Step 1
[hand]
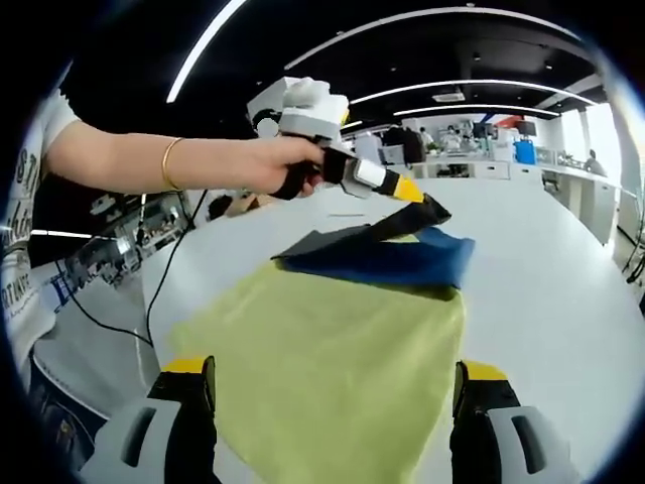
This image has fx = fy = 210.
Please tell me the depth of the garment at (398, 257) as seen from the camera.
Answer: about 30.2 cm
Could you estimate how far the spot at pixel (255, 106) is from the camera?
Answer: about 264.5 cm
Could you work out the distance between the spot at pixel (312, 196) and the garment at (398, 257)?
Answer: about 90.6 cm
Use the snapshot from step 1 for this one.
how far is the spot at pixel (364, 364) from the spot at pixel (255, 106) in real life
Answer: about 381.6 cm
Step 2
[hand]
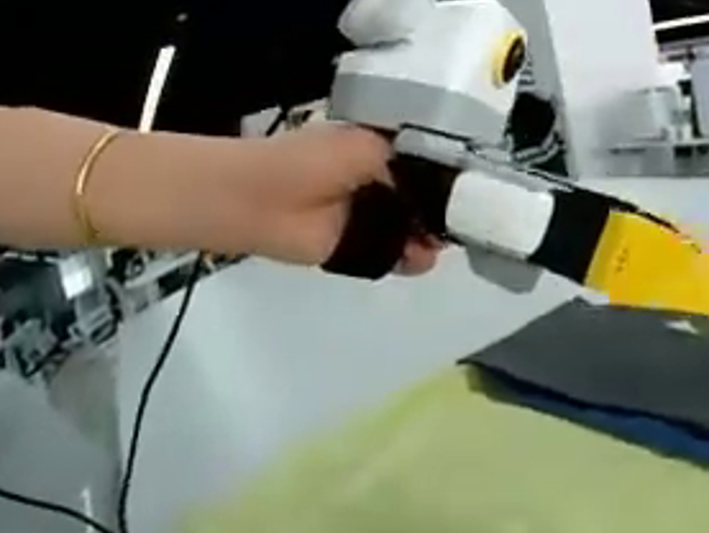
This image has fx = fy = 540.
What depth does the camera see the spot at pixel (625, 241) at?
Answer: about 15.6 cm
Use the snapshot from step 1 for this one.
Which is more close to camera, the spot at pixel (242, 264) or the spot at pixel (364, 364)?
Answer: the spot at pixel (364, 364)
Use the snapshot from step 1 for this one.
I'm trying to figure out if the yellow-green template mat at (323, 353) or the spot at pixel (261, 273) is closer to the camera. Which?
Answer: the yellow-green template mat at (323, 353)
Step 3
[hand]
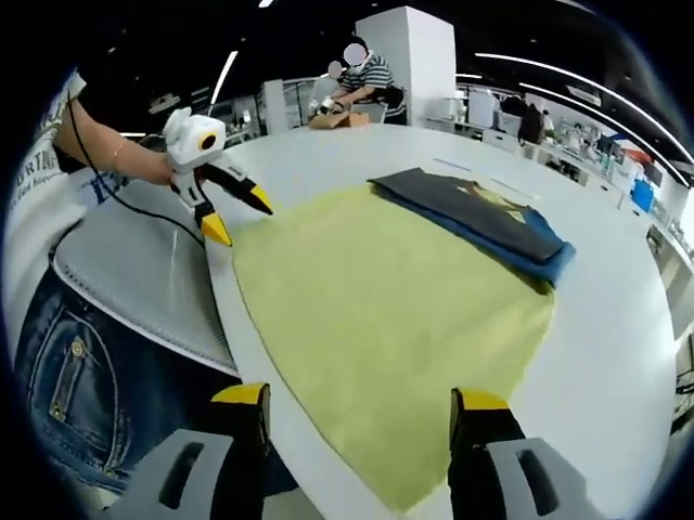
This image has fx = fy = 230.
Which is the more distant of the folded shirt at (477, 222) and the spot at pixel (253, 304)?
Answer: the folded shirt at (477, 222)
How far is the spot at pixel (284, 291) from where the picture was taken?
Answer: about 20.9 cm
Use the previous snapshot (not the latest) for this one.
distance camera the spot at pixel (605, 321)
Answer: about 40.2 cm
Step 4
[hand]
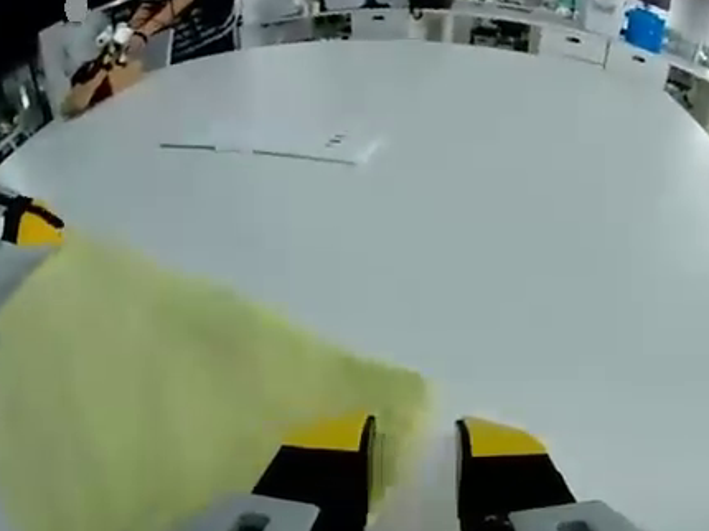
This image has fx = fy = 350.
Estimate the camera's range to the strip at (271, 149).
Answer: about 31.3 cm
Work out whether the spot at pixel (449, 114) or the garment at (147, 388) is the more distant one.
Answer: the spot at pixel (449, 114)
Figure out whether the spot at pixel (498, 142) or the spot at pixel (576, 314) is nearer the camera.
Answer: the spot at pixel (576, 314)
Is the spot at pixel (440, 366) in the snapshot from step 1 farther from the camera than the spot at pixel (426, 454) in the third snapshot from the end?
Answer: no
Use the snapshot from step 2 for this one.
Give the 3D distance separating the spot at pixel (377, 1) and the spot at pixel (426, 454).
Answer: about 24.7 cm
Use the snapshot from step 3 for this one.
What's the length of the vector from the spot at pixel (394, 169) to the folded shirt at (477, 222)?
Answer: about 25.9 cm
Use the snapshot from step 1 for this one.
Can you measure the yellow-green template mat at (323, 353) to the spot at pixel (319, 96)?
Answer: about 25.3 cm
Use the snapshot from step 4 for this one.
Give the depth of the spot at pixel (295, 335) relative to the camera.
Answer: about 16.1 cm
